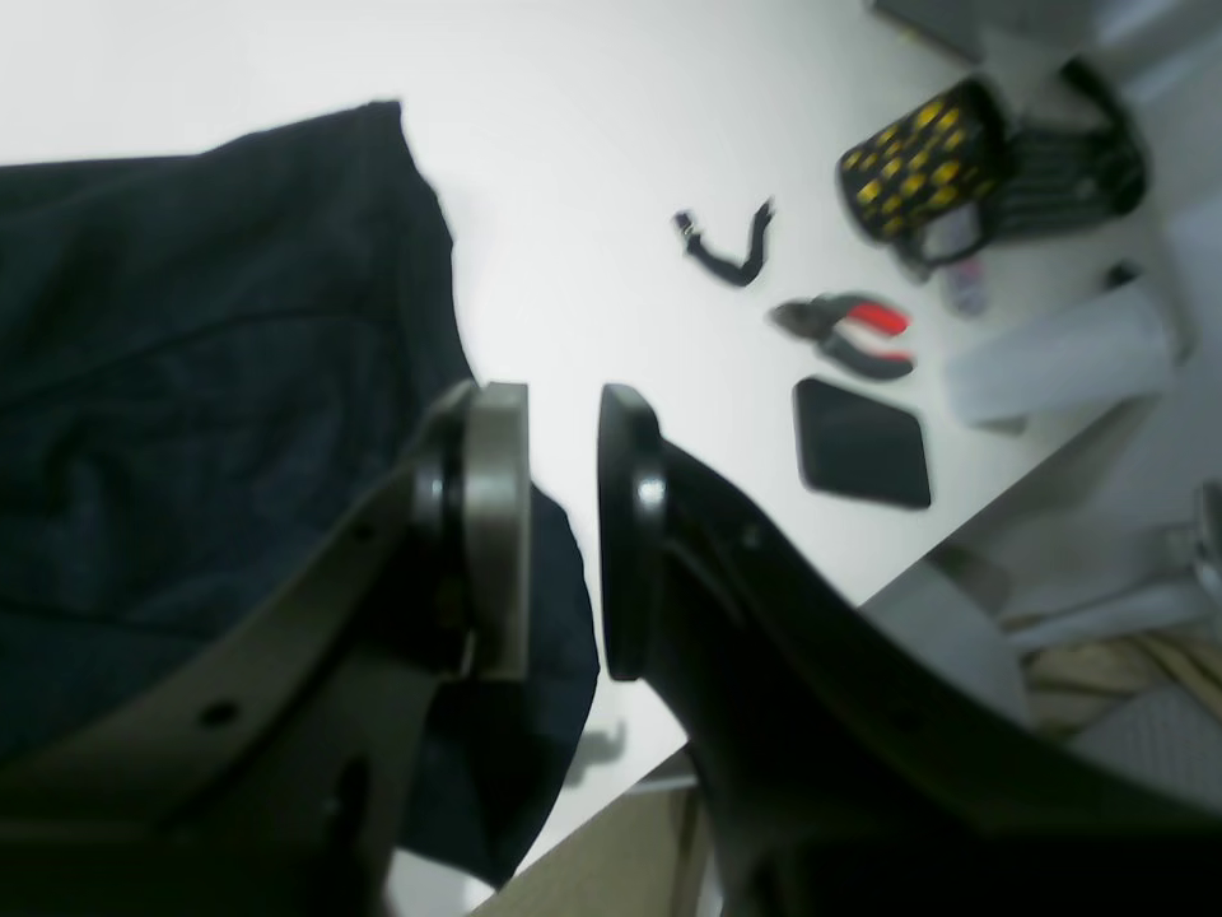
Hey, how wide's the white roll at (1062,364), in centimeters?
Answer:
About 7.5 cm.
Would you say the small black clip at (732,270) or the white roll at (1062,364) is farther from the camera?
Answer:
The white roll sits farther back.
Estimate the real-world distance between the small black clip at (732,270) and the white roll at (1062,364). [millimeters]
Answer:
Estimated: 305 mm.
